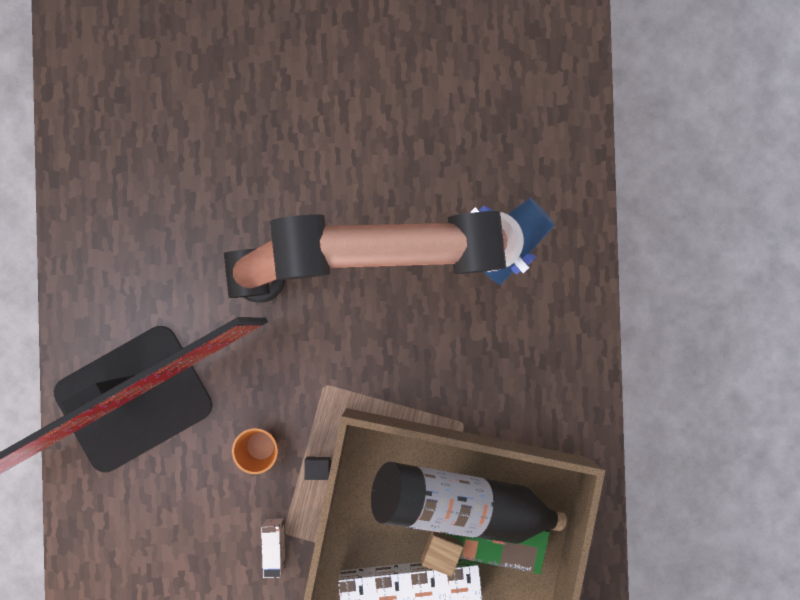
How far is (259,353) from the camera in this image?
1.93 meters

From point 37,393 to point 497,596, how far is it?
129.6 centimetres

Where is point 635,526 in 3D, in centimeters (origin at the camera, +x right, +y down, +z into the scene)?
(53.9, 51.8, 271.2)

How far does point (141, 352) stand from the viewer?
1.92m

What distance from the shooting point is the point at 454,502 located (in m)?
1.69

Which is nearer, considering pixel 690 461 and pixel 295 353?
pixel 295 353

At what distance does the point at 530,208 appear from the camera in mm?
1597

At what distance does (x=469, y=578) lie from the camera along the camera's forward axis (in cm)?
184.7

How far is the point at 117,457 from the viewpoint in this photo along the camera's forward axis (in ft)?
6.29

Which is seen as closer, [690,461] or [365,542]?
[365,542]

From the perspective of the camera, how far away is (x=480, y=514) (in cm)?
171.2

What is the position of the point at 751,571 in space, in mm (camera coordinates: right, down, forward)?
(804, 621, 2711)

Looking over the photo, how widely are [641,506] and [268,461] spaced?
1.14m

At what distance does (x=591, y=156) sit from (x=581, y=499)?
55.4cm

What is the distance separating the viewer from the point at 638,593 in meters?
2.71

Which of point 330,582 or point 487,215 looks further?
point 330,582

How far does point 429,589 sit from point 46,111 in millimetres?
987

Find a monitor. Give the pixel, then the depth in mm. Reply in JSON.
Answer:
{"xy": [140, 413], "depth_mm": 1920}

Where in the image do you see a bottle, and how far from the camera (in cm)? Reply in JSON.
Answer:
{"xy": [459, 504], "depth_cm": 169.5}
